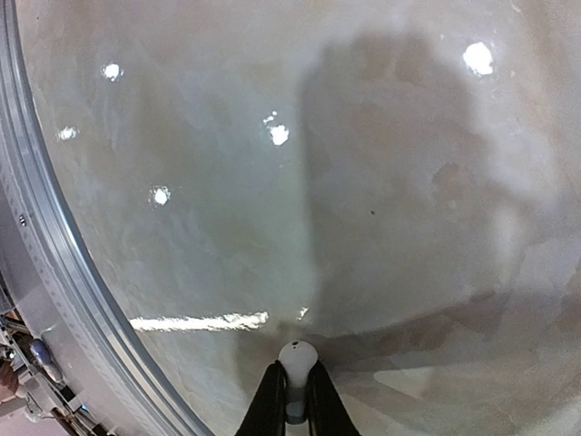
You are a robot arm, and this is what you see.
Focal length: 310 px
Given the spot at pixel [533, 222] and the spot at pixel [314, 212], return the one closer to the camera. Answer in JSON.
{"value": "spot at pixel [533, 222]"}

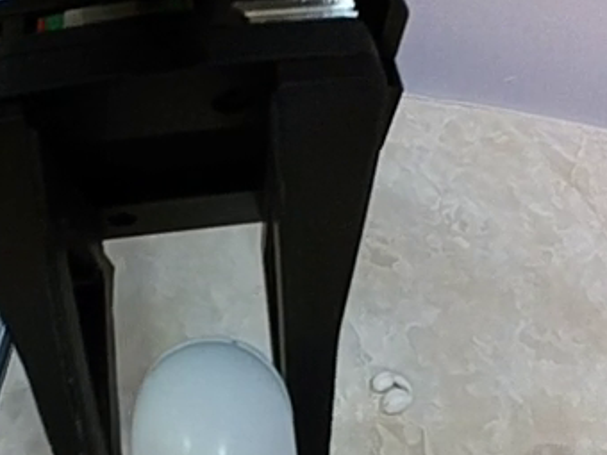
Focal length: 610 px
Given the spot at pixel [556, 231] and the spot at pixel [15, 268], return the one closer to the camera. Answer in JSON.
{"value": "spot at pixel [15, 268]"}

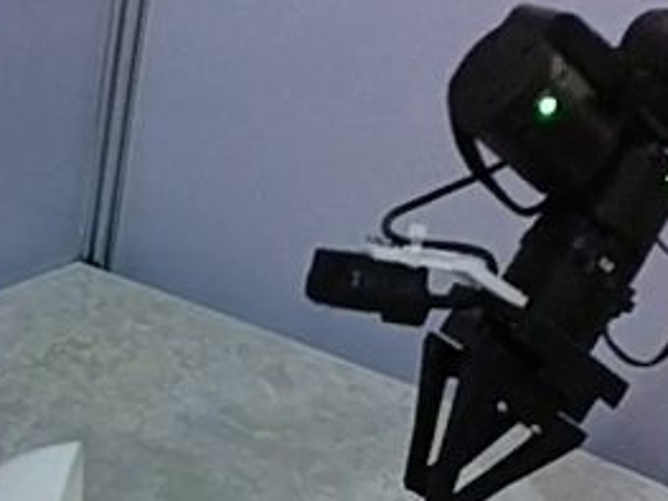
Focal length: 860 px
Given the spot at pixel [590, 448] and the spot at pixel [488, 141], return the one closer to the camera. Answer in JSON.
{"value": "spot at pixel [488, 141]"}

